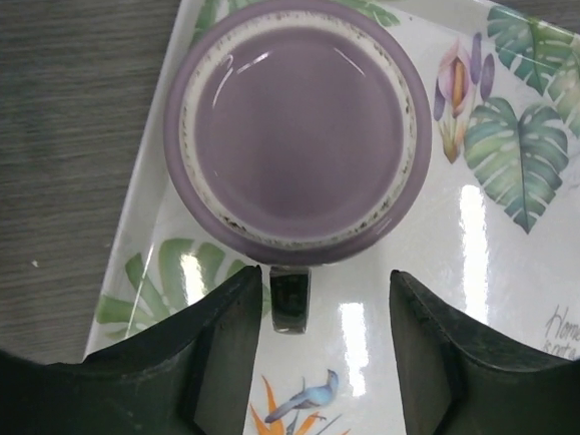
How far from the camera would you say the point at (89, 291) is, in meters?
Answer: Maybe 0.228 meters.
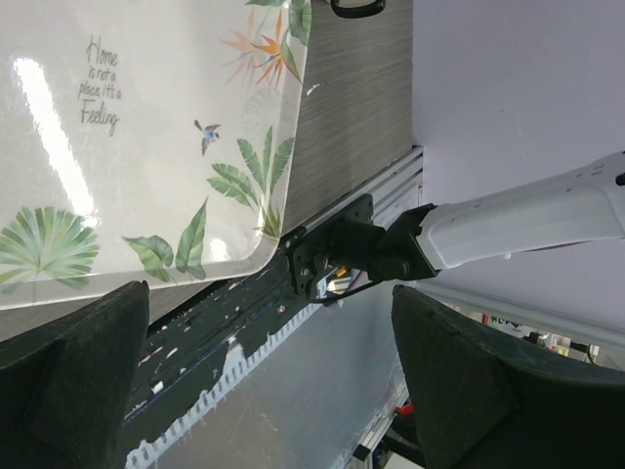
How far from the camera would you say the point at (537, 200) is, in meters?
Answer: Maybe 0.394 meters.
